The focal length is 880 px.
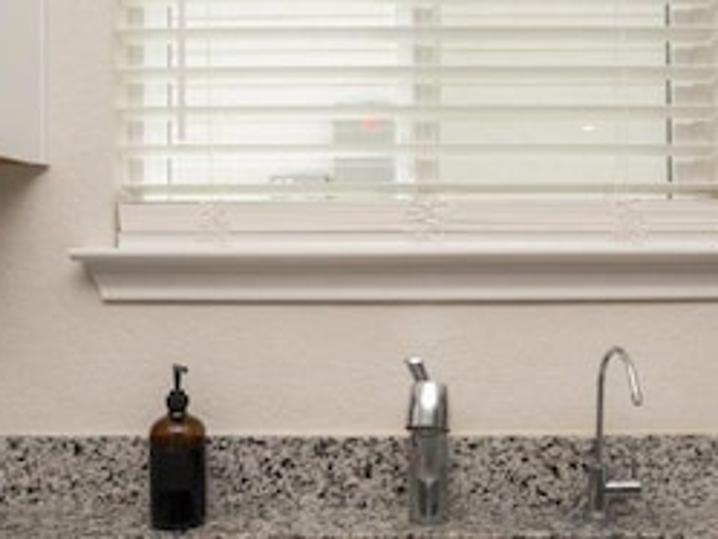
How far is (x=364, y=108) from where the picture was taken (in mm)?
1416

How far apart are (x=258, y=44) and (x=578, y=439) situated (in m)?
0.81

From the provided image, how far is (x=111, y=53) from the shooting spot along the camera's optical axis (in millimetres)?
1427

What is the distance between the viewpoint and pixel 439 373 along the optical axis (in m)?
1.41

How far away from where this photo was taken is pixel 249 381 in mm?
1428

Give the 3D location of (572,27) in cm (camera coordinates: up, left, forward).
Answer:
(39, -34, 138)

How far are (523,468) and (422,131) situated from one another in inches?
22.1

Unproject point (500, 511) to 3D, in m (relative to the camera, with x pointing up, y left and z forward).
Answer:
(-0.37, -0.22, 1.34)

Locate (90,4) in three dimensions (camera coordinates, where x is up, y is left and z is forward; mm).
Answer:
(425, 424, 1429)

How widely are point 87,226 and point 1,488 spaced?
43cm

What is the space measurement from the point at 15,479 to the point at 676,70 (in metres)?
1.22

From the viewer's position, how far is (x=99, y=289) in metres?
1.43

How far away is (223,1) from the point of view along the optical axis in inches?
56.6

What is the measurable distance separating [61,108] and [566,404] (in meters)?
0.93

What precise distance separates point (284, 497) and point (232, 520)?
93mm

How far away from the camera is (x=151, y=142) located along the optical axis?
4.80ft

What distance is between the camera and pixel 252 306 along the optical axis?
142 cm

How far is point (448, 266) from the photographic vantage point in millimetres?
1377
